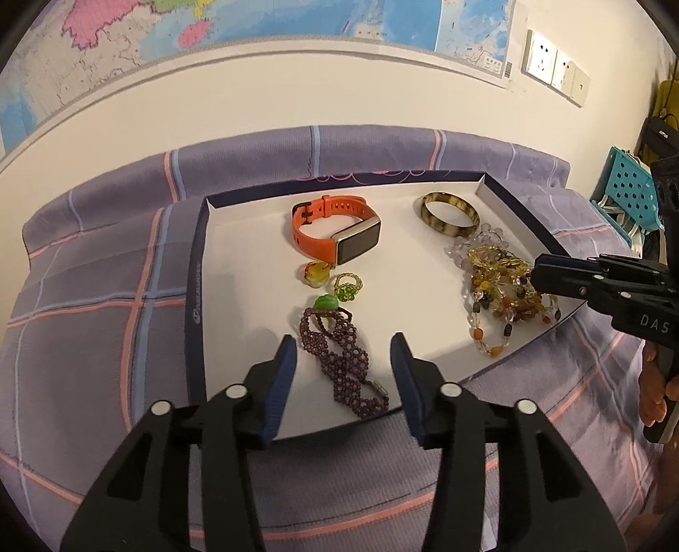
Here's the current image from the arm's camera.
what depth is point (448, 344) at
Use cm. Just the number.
15.2
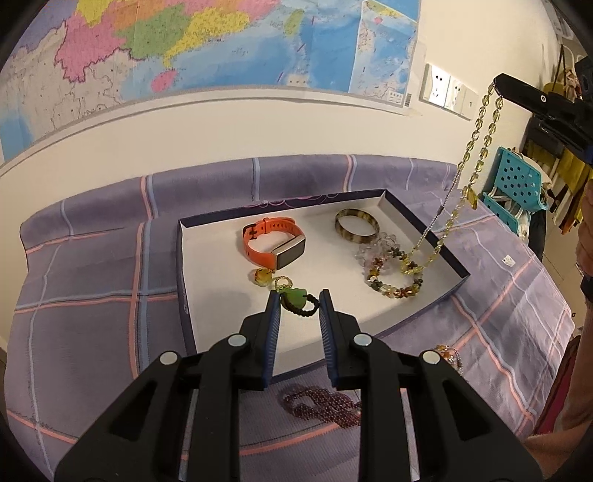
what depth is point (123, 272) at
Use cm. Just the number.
19.4
